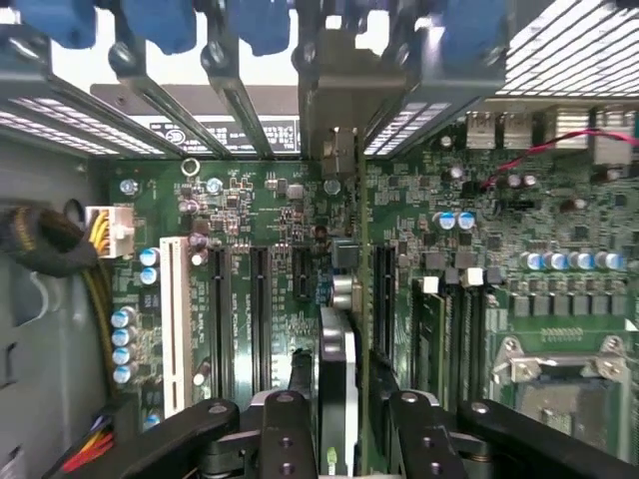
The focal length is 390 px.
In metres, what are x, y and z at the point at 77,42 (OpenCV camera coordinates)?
(-0.049, -0.041, 0.080)

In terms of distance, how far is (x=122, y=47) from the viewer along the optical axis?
0.08 metres

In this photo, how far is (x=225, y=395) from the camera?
0.643 ft

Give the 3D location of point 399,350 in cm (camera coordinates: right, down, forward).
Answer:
(4.1, 5.4, 20.0)

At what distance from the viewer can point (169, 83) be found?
9.3 cm

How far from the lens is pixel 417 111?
11.0cm

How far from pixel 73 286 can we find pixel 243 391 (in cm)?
9.3

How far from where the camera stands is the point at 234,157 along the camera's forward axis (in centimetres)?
18.7

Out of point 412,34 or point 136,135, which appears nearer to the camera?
point 412,34

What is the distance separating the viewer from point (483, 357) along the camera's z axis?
0.659 feet

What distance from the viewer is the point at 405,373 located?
20.0 centimetres

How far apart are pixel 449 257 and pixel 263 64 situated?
0.14 meters

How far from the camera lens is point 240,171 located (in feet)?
0.63

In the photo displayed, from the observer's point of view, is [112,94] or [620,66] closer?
[112,94]

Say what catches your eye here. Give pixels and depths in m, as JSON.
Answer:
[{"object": "gpu", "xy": [337, 349], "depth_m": 0.121}, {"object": "green motherboard", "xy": [250, 220], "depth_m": 0.194}, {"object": "processor socket", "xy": [559, 389], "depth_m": 0.202}]

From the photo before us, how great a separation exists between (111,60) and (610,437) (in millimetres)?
274

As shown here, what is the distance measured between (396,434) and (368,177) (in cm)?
13.3
